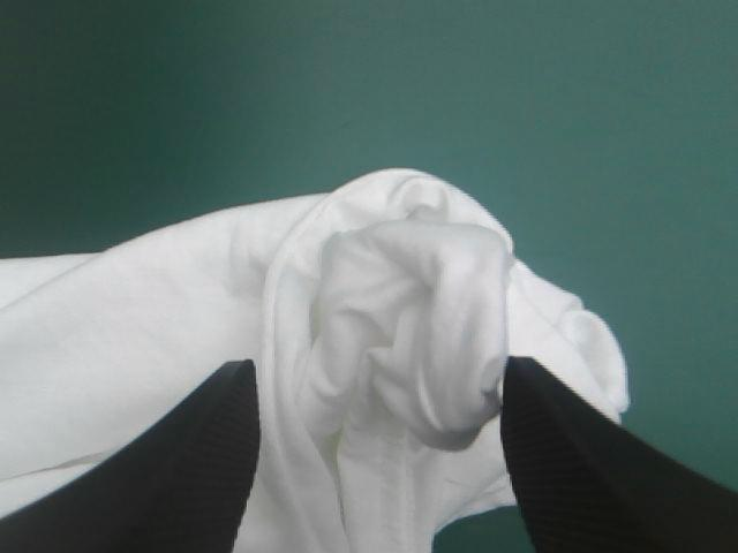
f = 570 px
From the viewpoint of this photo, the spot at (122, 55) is 0.199m away.
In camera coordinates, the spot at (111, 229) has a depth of 0.199m.
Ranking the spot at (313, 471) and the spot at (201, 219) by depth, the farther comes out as the spot at (201, 219).
